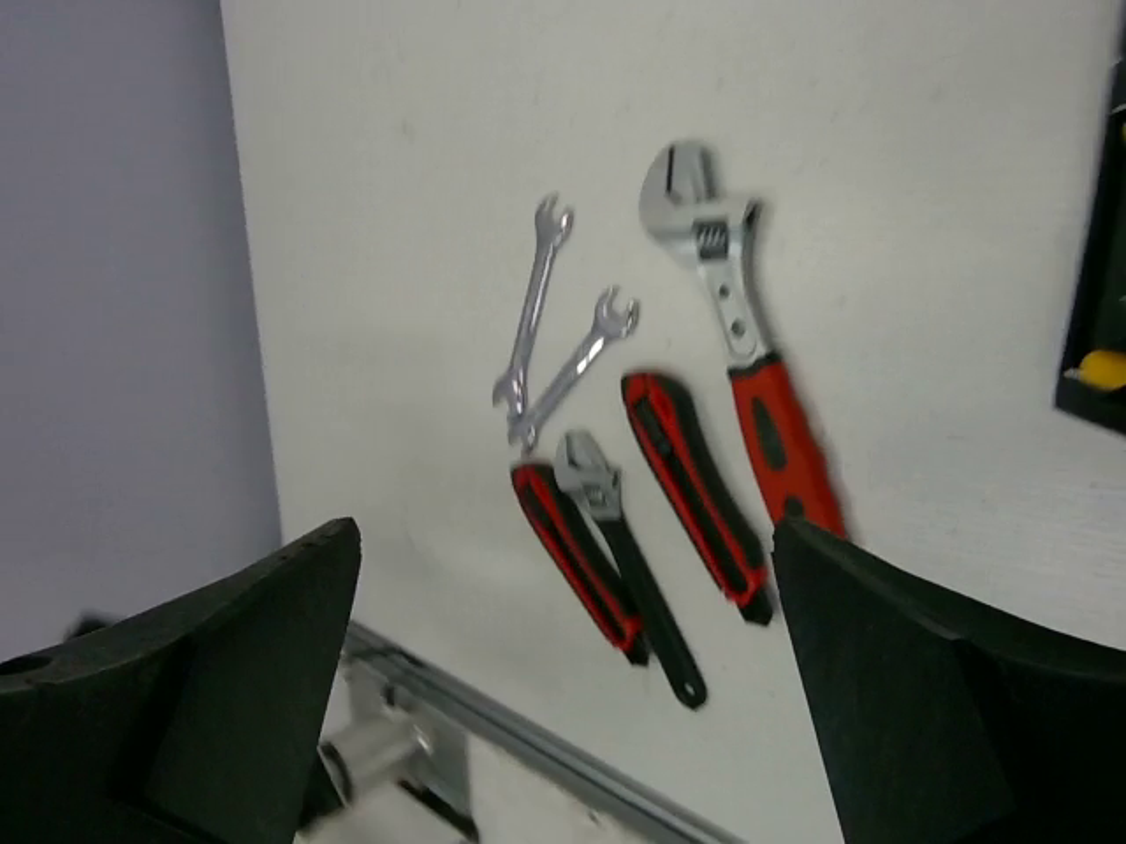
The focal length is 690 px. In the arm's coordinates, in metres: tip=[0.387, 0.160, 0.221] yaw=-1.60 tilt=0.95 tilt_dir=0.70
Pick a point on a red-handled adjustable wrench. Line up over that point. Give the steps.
Red-handled adjustable wrench: at (706, 229)
Going straight down, the gripper lands at: (913, 405)
Offset right in the picture ≈ -0.102 m
Offset up in the picture ≈ 0.084 m
Picture right, in the arm's axes = (cos(yaw), sin(yaw)) = (cos(-1.60), sin(-1.60)) = (-0.029, -1.000)
Picture up, in the arm's axes = (-sin(yaw), cos(yaw)) = (1.000, -0.029)
Move = offset right × picture right + offset up × picture up = -0.102 × (-0.029, -1.000) + 0.084 × (1.000, -0.029) = (0.087, 0.100) m
New position = tip + move = (0.387, 0.160) + (0.087, 0.100) = (0.474, 0.260) m
Length of the move = √(0.087² + 0.100²) = 0.133 m
Lined up already (within 0.02 m)? 0.133 ≥ 0.02, so no
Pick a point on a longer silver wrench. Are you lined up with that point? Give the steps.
Longer silver wrench: at (553, 229)
Going straight down, the gripper lands at: (913, 405)
Offset right in the picture ≈ -0.223 m
Offset up in the picture ≈ 0.093 m
Picture right, in the arm's axes = (cos(yaw), sin(yaw)) = (cos(-1.60), sin(-1.60)) = (-0.029, -1.000)
Picture up, in the arm's axes = (-sin(yaw), cos(yaw)) = (1.000, -0.029)
Move = offset right × picture right + offset up × picture up = -0.223 × (-0.029, -1.000) + 0.093 × (1.000, -0.029) = (0.099, 0.220) m
New position = tip + move = (0.387, 0.160) + (0.099, 0.220) = (0.486, 0.380) m
Length of the move = √(0.099² + 0.220²) = 0.241 m
Lined up (within 0.02 m)? 0.241 ≥ 0.02, so no
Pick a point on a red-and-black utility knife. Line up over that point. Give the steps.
Red-and-black utility knife: at (658, 403)
Going straight down, the gripper lands at: (913, 405)
Offset right in the picture ≈ -0.129 m
Offset up in the picture ≈ -0.010 m
Picture right, in the arm's axes = (cos(yaw), sin(yaw)) = (cos(-1.60), sin(-1.60)) = (-0.029, -1.000)
Picture up, in the arm's axes = (-sin(yaw), cos(yaw)) = (1.000, -0.029)
Move = offset right × picture right + offset up × picture up = -0.129 × (-0.029, -1.000) + (-0.010) × (1.000, -0.029) = (-0.006, 0.129) m
New position = tip + move = (0.387, 0.160) + (-0.006, 0.129) = (0.381, 0.289) m
Length of the move = √((-0.006)² + 0.129²) = 0.129 m
Lined up already (within 0.02 m)? 0.129 ≥ 0.02, so no
